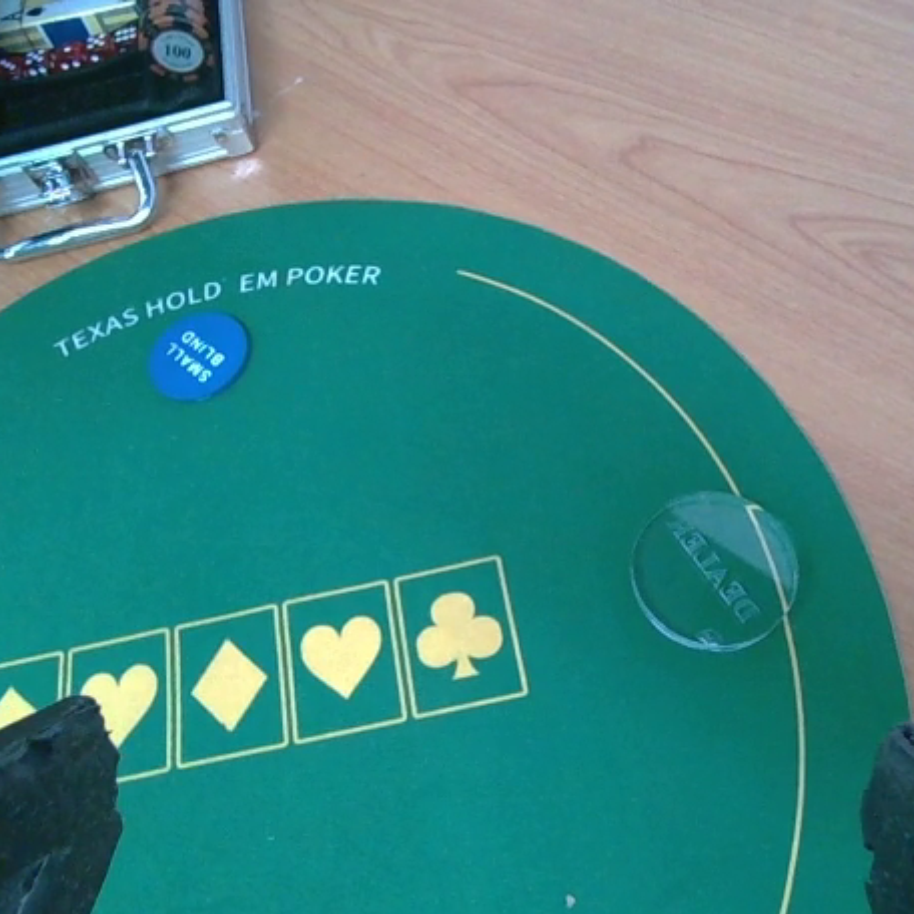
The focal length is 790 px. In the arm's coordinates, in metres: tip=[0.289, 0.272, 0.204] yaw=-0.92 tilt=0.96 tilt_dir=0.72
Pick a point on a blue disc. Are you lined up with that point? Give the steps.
Blue disc: pixel (199, 351)
Where the gripper would land if lowered vertically: (560, 828)
Offset right in the image: about -0.160 m
Offset up in the image: about 0.206 m
Image right, in the arm's axes = (cos(yaw), sin(yaw)) = (cos(-0.92), sin(-0.92)) = (0.606, -0.796)
Image up, in the arm's axes = (-sin(yaw), cos(yaw)) = (0.796, 0.606)
Move = offset right * image right + offset up * image up = -0.160 * (0.606, -0.796) + 0.206 * (0.796, 0.606) = (0.067, 0.252) m
Goal = tip + move = (0.289, 0.272) + (0.067, 0.252) = (0.356, 0.524) m
Length of the move = sqrt(0.067^2 + 0.252^2) = 0.261 m
Lined up (within 0.02 m)? 0.261 >= 0.02, so no
